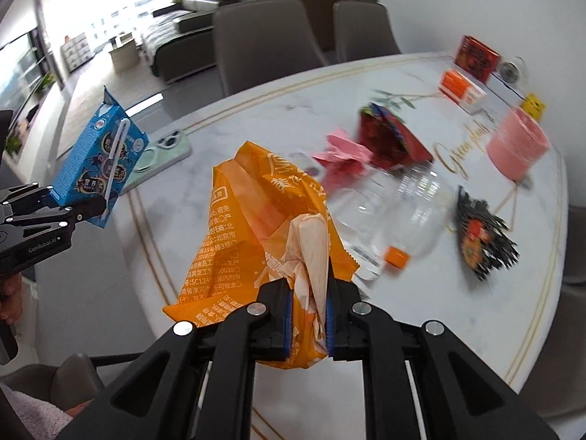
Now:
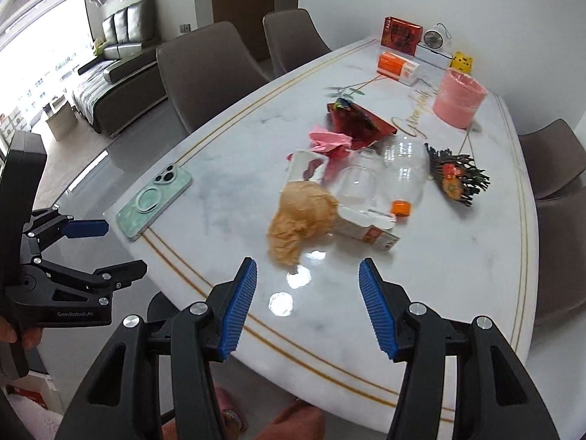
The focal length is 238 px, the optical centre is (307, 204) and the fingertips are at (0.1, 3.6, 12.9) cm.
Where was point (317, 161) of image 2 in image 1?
[315, 171]
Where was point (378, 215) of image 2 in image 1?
[361, 259]
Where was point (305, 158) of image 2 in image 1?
[303, 163]
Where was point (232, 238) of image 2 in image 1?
[200, 224]
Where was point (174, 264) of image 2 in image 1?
[141, 232]
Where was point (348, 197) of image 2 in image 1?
[339, 224]
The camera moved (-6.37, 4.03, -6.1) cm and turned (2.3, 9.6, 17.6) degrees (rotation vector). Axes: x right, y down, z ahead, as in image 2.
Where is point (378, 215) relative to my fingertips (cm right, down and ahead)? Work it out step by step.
In image 1: (361, 259)
Lens distortion: small
Corrected for the turn = (361, 259) rotated by (-2.3, -9.6, -17.6) degrees = (336, 255)
Parallax in x = 336 - 378 = -42 px
Pixels from centre = 336 - 307 = 29 px
Depth = (focal length × move right - pixels from centre × move ahead) / parallax = (238 × (-6.37) - 29 × (-6.1)) / (-42) = (-1516.06 - (-176.9)) / (-42) = -1339.16 / (-42) = 31.9 cm
Right of the camera ≈ 9.8 cm
Down from the camera ≈ 1.6 cm
Offset = (right, down, depth) - fingertips = (9.8, 1.6, 31.9) - (0.1, 3.6, 12.9) = (9.7, -2.0, 19.0) cm
Between the fingers? no
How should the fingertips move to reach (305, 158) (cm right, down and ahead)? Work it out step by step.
In image 1: (303, 163)
Lens distortion: small
Corrected for the turn = (303, 163) rotated by (-2.3, -9.6, -17.6) degrees = (252, 181)
Parallax in x = 252 - 305 = -53 px
Pixels from centre = 252 - 307 = -55 px
Depth = (focal length × move right - pixels from centre × move ahead) / parallax = (238 × (-6.37) - (-55) × (-6.1)) / (-53) = (-1516.06 - 335.5) / (-53) = -1851.56 / (-53) = 34.9 cm
Right of the camera = (x - centre x) × depth / focal length = (305 - 307) × 34.9 / 238 = -0.3 cm
Down from the camera = (y - centre y) × depth / focal length = (158 - 204) × 34.9 / 238 = -6.7 cm
Offset = (right, down, depth) - fingertips = (-0.3, -6.7, 34.9) - (0.1, 3.6, 12.9) = (-0.4, -10.3, 22.0) cm
Between the fingers? no
